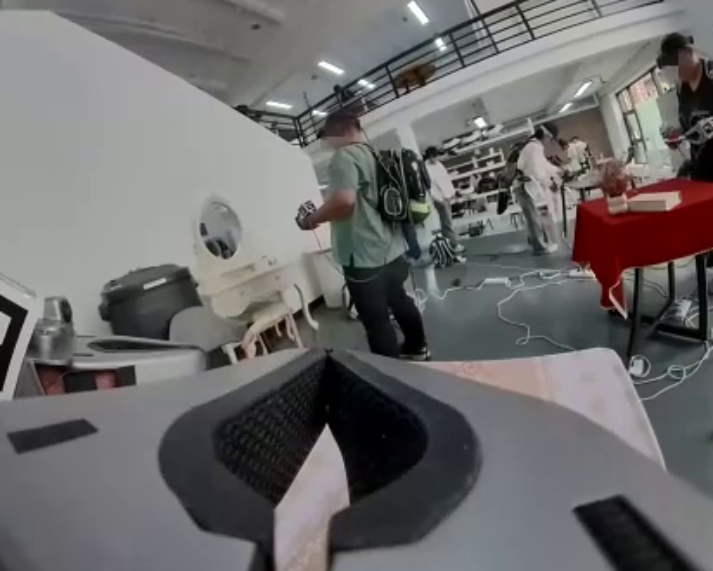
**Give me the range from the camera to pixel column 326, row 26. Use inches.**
About 162 inches.

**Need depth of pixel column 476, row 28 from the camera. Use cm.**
About 300 centimetres.

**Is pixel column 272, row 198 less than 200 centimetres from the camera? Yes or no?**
No.

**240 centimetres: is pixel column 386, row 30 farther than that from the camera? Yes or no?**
Yes.

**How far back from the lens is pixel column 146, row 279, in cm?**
About 117 centimetres.

